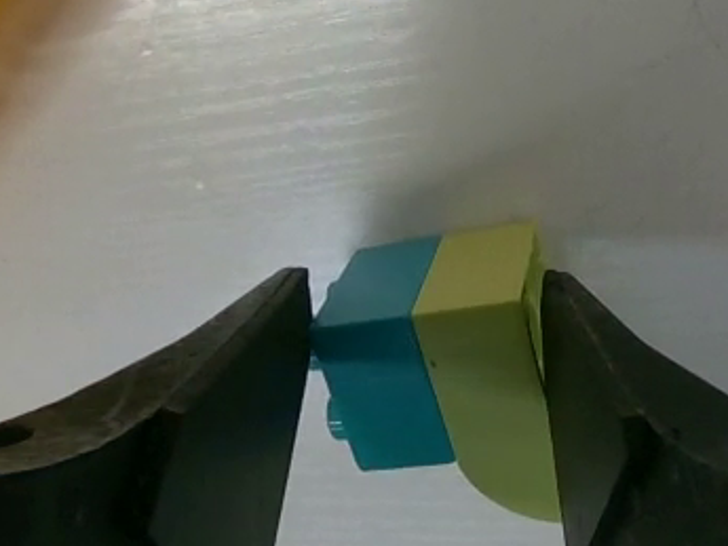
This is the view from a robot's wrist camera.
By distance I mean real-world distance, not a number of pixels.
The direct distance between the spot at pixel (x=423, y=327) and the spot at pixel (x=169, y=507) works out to 2.3 inches.
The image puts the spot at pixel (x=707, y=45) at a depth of 5.4 inches.
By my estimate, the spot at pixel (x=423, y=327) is 5.3 inches from the camera.
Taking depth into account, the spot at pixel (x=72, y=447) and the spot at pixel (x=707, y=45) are 4.7 inches apart.
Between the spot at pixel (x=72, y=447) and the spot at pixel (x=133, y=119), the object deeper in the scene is the spot at pixel (x=133, y=119).
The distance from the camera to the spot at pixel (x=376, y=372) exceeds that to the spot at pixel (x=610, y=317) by 1.0 inches.
